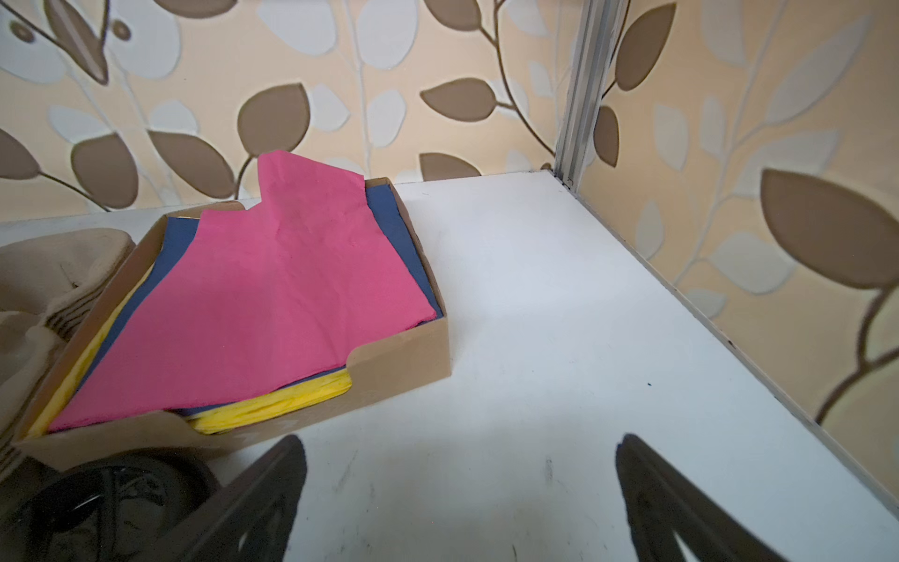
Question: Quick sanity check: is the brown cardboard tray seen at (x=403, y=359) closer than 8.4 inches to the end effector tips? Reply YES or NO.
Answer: YES

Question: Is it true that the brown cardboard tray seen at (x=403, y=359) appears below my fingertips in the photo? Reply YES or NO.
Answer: NO

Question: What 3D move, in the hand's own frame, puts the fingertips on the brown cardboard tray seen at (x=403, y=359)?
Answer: left: 1.4 inches / down: 1.7 inches / forward: 3.6 inches

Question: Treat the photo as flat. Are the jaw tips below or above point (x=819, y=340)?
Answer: below

